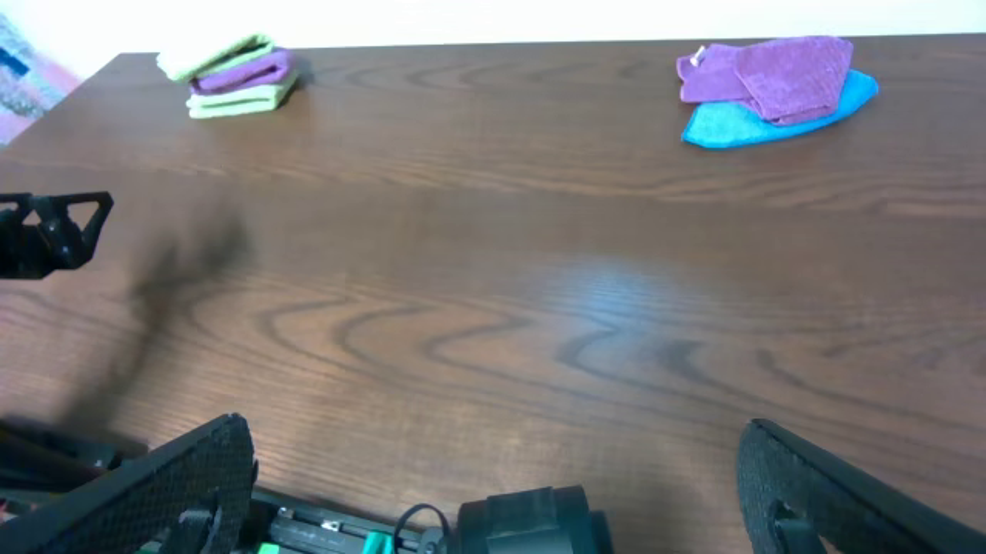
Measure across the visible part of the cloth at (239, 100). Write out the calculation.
Physical span ≈ 17.4 cm
Opposite edges: (190, 112), (290, 88)
Span in the image = √((290 - 190)² + (112 - 88)²) = 103 px
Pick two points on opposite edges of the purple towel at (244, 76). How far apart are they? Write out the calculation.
Physical span ≈ 16.0 cm
Opposite edges: (198, 93), (292, 60)
Span in the image = √((292 - 198)² + (93 - 60)²) = 100 px
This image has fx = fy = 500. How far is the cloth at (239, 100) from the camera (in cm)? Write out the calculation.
Distance = focal length × physical span / span in the image = 500 × 17.4 / 103 = 84.5 cm
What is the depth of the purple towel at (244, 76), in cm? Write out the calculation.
Distance = focal length × physical span / span in the image = 500 × 16.0 / 100 = 80.0 cm
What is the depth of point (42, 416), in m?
0.518
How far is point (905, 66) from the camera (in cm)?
63.9
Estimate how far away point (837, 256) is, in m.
0.487
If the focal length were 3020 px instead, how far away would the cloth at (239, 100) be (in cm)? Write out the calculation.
Distance = focal length × physical span / span in the image = 3020 × 17.4 / 103 = 510.2 cm
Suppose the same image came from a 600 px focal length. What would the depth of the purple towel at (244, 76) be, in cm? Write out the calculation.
Distance = focal length × physical span / span in the image = 600 × 16.0 / 100 = 96.0 cm
